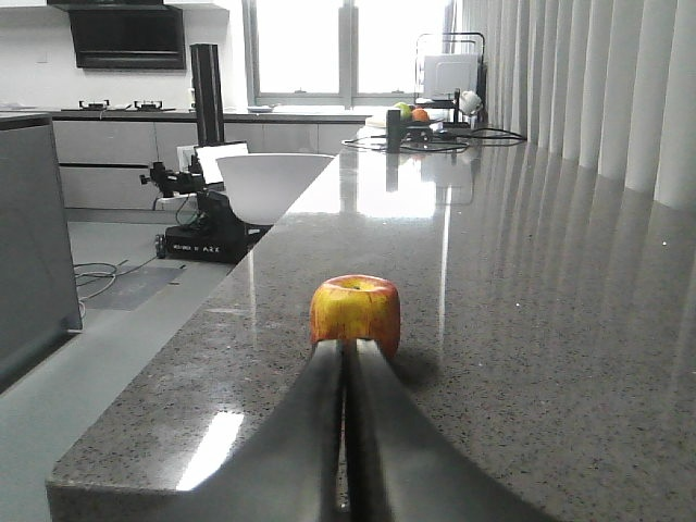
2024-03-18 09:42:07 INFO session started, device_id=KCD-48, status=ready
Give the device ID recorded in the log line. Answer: The device ID is KCD-48.
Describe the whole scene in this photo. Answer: A red and yellow apple sits on a long, shiny, dark speckled countertop, with the dark tips of a gripper in front of it. Farther back are some fruit, cables and equipment on the counter, and a wheeled or based machine with a black column stands on the floor to the left. A kitchen area with a stove, a window and pale vertical curtains or blinds fills the background.
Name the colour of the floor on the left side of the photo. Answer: The floor is grey.
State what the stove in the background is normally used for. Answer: A stove is normally used for cooking food.
In this picture, how far from the camera is the surface at <44, 136>? Answer in millimetres. No need to be exact. Number only. Answer: 2140
